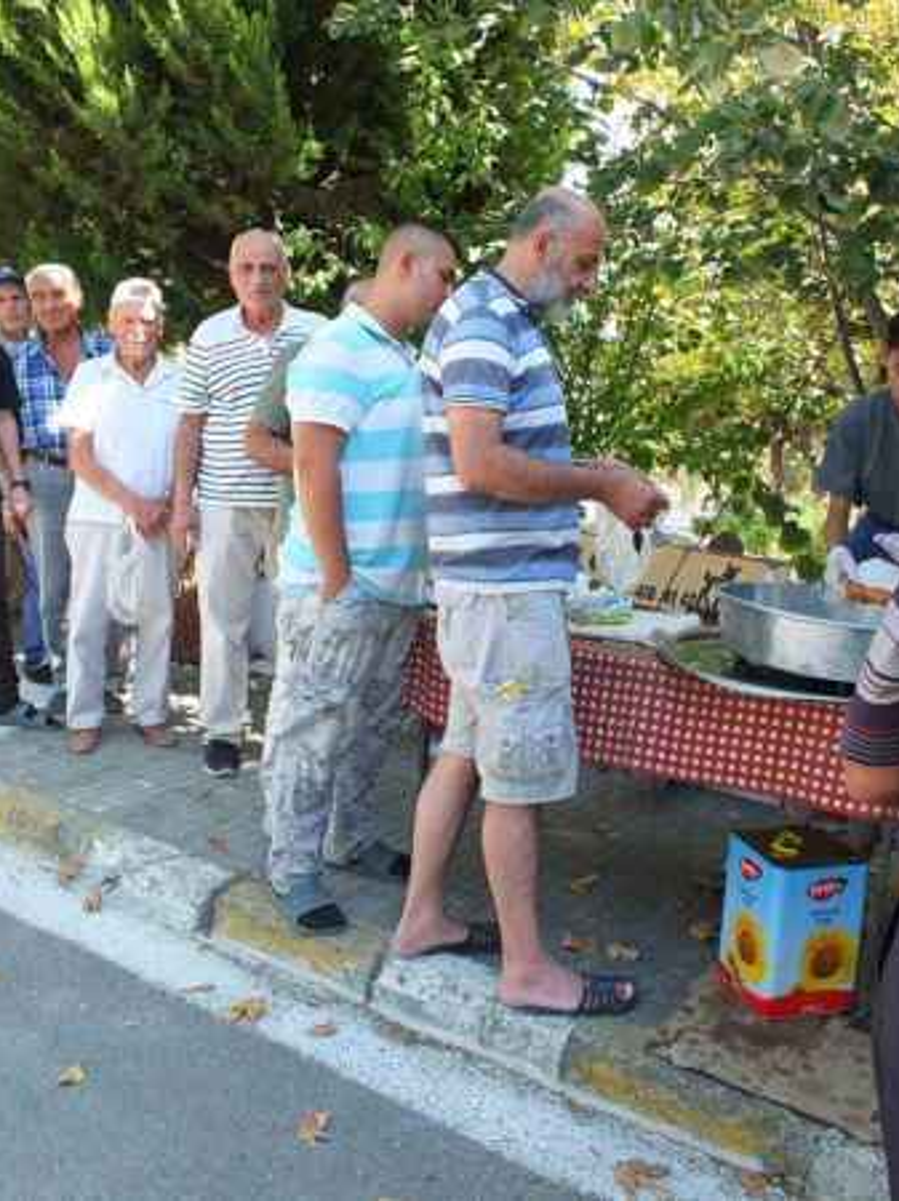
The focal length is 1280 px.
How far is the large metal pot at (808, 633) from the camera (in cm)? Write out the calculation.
Edge pixels: (717, 606), (872, 639)
Physical size ~ 36.8 cm
Size in pixels = sqrt((872 - 717)**2 + (639 - 606)**2) = 158 px
Depth = focal length * physical size / size in pixels = 1280 * 36.8 / 158 = 298.1 cm
